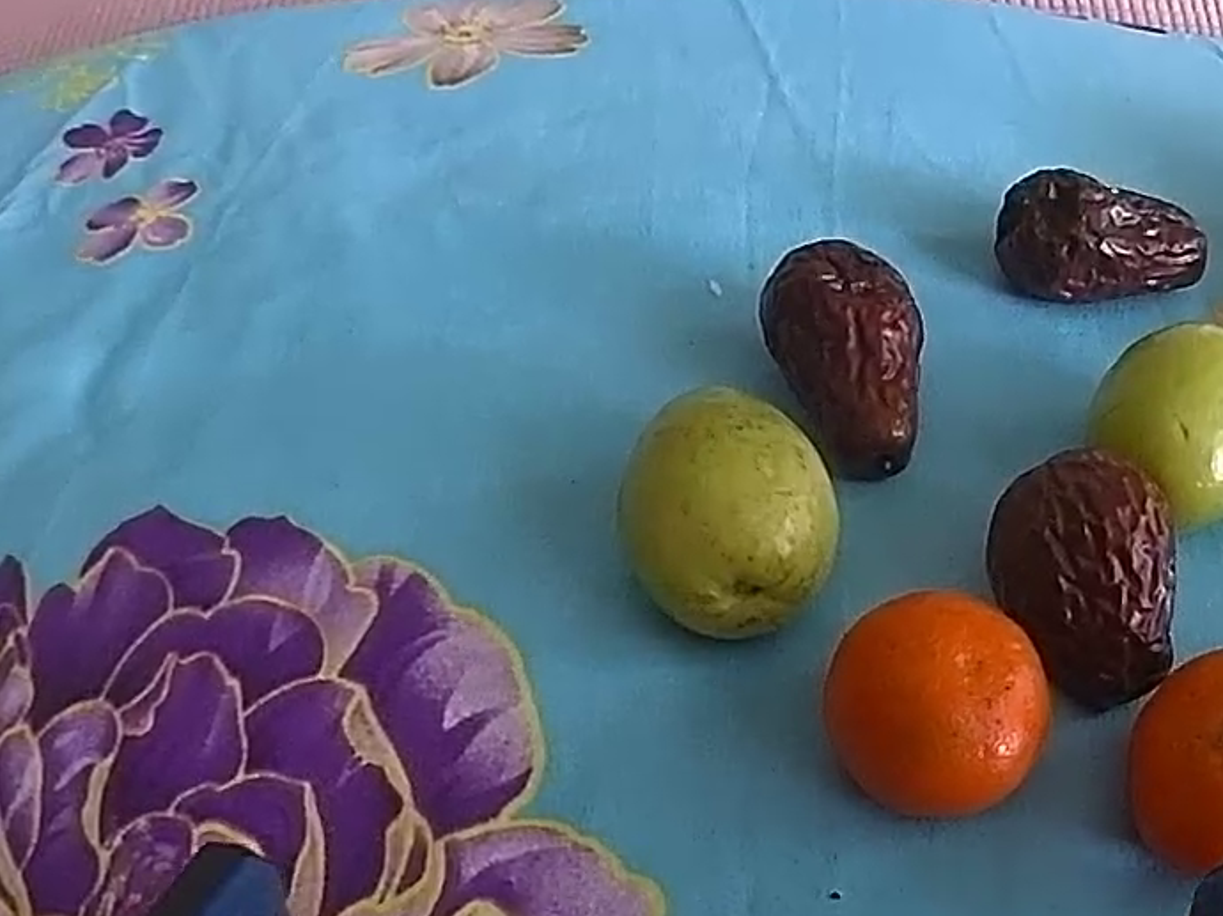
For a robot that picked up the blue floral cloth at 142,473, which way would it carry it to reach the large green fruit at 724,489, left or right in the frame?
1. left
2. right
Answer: 2
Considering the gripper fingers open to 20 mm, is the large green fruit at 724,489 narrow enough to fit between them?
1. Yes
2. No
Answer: 2
